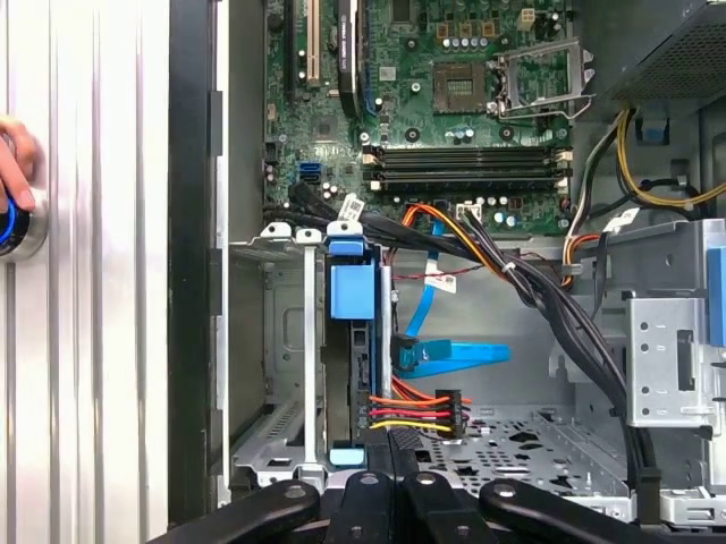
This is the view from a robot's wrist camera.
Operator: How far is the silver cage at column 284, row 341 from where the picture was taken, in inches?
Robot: 14.8
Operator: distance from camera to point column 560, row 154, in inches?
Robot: 13.3
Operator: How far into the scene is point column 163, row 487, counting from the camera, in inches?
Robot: 15.2
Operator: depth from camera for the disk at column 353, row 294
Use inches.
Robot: 8.6
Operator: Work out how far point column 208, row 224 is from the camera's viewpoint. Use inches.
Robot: 8.2
